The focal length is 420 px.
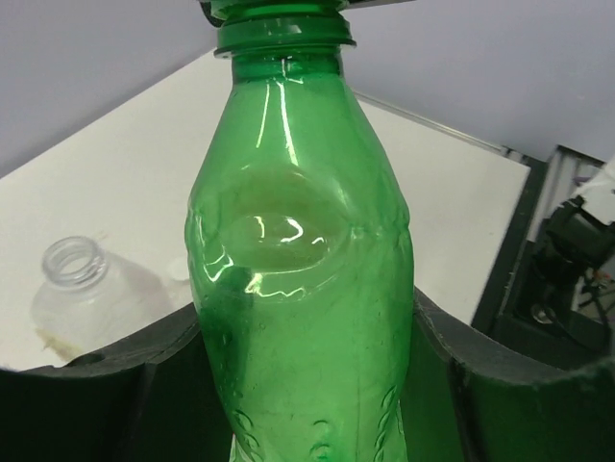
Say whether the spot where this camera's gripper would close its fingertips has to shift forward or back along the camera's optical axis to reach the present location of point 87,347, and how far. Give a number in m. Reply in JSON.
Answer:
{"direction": "forward", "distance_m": 0.171}

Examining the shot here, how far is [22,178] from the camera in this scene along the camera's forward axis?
65.3 centimetres

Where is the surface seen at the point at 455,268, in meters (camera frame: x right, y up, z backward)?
(0.210, -0.053, -0.577)

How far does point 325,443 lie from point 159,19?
863mm

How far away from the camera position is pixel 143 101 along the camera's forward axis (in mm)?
790

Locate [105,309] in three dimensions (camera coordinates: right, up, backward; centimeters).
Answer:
(-14.8, -5.8, -31.3)

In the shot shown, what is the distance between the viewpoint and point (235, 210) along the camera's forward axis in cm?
8.6

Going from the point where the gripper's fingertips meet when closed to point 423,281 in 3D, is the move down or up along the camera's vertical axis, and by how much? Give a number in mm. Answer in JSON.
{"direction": "down", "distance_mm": 50}

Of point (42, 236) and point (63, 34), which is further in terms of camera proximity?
point (63, 34)

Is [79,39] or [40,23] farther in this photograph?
[79,39]

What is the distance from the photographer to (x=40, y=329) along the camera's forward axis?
32.9cm

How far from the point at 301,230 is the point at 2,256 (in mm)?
622

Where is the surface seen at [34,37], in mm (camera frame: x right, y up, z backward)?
(-386, 274, -613)

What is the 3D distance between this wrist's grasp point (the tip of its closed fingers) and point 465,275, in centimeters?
47.6

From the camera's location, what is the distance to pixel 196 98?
0.804 meters

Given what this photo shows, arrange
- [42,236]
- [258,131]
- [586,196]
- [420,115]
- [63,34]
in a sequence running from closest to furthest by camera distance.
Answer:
[258,131] → [586,196] → [42,236] → [63,34] → [420,115]

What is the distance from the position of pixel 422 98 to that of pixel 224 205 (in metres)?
0.833

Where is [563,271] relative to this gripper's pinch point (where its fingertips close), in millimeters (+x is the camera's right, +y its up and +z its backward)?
(338, -36, -382)

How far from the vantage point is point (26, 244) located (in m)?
0.577

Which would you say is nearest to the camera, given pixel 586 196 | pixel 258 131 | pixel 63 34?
pixel 258 131

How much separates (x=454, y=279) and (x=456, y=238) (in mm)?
76

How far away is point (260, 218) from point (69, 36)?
73.0 cm

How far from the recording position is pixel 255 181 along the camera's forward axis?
8.5cm

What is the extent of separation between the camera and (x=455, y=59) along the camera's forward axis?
29.44 inches

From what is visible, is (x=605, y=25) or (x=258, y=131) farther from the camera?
(x=605, y=25)

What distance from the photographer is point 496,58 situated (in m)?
0.705
